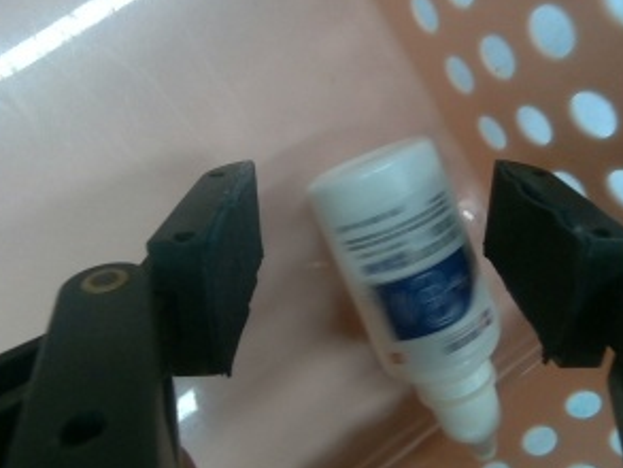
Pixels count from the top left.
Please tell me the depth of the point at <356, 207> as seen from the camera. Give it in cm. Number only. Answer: 9.6
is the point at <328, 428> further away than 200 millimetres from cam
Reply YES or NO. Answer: NO
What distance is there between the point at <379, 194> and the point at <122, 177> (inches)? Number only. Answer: 2.4
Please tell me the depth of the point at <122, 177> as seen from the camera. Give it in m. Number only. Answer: 0.114
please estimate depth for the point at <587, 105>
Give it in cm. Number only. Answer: 7.1
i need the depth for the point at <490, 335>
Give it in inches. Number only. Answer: 3.9
